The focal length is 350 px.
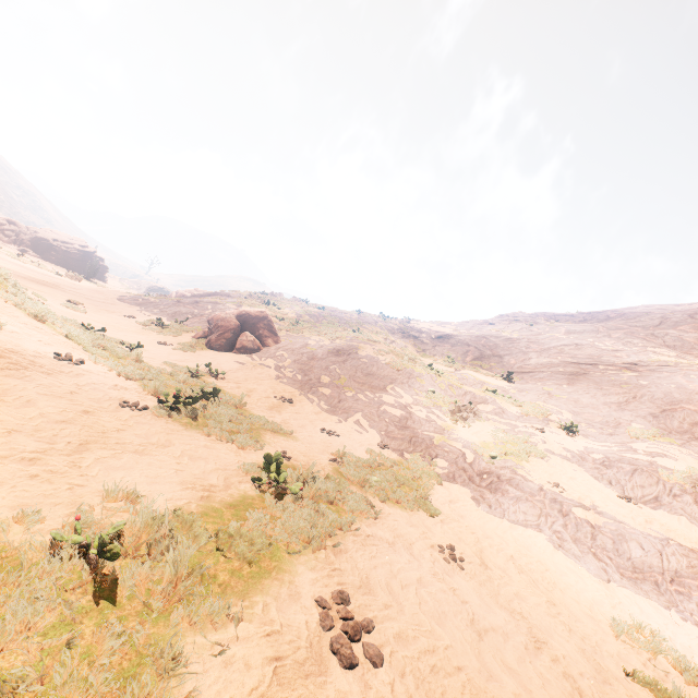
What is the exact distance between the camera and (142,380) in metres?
8.80

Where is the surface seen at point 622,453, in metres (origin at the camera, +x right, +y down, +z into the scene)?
(9.05, 3.45, 11.56)

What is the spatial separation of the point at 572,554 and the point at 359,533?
17.5 ft

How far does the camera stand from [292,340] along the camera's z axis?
19.7 meters

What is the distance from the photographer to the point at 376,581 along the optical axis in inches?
171

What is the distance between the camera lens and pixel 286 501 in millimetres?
5477

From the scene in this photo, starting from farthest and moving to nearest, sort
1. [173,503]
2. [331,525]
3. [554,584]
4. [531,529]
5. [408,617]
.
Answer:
1. [531,529]
2. [554,584]
3. [331,525]
4. [173,503]
5. [408,617]

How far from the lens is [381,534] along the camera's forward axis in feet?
18.8

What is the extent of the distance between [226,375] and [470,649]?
11889 mm

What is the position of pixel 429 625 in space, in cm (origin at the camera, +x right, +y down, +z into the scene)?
(89, 307, 387)

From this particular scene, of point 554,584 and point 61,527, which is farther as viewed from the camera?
point 554,584

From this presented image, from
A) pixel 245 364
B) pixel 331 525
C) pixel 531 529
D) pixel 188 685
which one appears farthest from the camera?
pixel 245 364

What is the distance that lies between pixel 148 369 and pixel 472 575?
9745mm

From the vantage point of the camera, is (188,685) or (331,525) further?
(331,525)

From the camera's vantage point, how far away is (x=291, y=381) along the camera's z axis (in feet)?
49.6

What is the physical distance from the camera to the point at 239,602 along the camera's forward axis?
3.12m

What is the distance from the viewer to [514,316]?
1490 inches

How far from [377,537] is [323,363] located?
11784 mm

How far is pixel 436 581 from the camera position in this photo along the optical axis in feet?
16.3

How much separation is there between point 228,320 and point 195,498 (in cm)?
1440

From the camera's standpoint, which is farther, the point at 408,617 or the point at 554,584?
the point at 554,584

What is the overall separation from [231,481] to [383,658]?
3.26 metres

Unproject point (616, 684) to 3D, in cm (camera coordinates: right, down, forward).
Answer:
(328, 411, 427)
